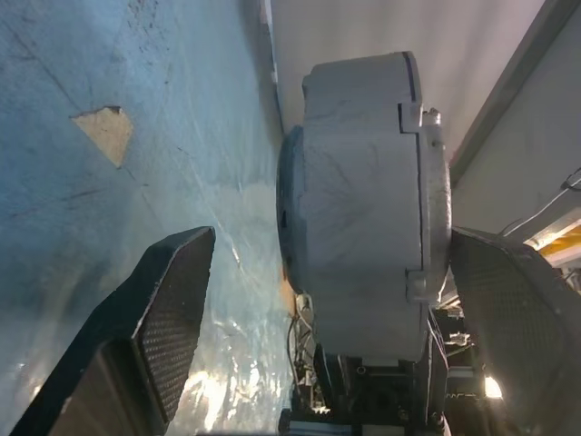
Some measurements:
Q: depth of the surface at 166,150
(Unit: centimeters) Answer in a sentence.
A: The distance from the camera to the surface at 166,150 is 18.2 centimeters.
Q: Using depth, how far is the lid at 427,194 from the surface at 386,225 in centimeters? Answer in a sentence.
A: The segment joining the lid at 427,194 and the surface at 386,225 has a length of 1.2 centimeters.
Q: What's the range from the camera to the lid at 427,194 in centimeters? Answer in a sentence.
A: Looking through the camera, the lid at 427,194 is about 8.5 centimeters away.
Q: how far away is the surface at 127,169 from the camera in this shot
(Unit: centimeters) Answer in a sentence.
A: From where the picture was taken, the surface at 127,169 is about 14.2 centimeters away.
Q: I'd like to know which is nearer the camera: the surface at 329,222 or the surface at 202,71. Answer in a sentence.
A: Of the surface at 329,222 and the surface at 202,71, nearest the camera position is the surface at 329,222.
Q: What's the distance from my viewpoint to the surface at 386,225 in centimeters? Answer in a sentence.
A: The surface at 386,225 sits 8.6 centimeters from the camera.
